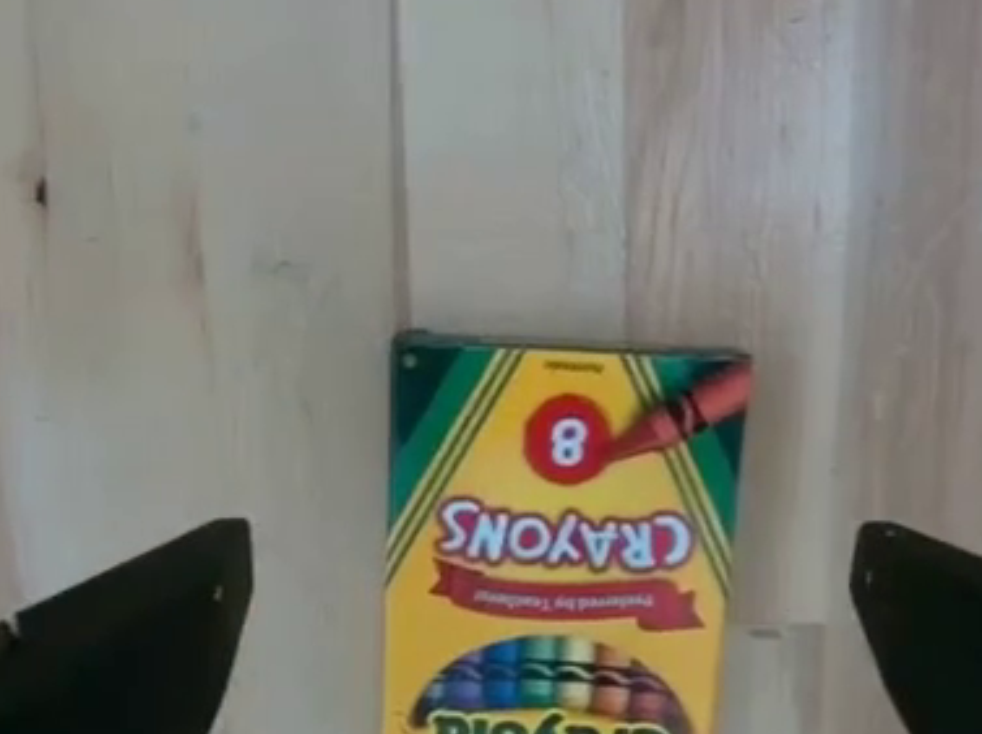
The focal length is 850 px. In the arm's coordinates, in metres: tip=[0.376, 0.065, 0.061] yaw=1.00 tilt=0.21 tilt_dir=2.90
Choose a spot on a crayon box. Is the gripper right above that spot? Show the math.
Crayon box: at (563, 443)
Where the gripper would land: (551, 453)
Offset right in the picture: about 0.003 m
Offset up in the picture: about 0.003 m
Picture right, in the arm's axes = (cos(yaw), sin(yaw)) = (cos(1.00), sin(1.00)) = (0.540, 0.841)
Picture up, in the arm's axes = (-sin(yaw), cos(yaw)) = (-0.841, 0.540)
Move = offset right * picture right + offset up * picture up = 0.003 * (0.540, 0.841) + 0.003 * (-0.841, 0.540) = (-0.001, 0.004) m
Goal = tip + move = (0.376, 0.065) + (-0.001, 0.004) = (0.375, 0.069) m
Length of the move = sqrt((-0.001)^2 + 0.004^2) = 0.004 m
Lined up (within 0.02 m)? 0.004 < 0.02, so yes
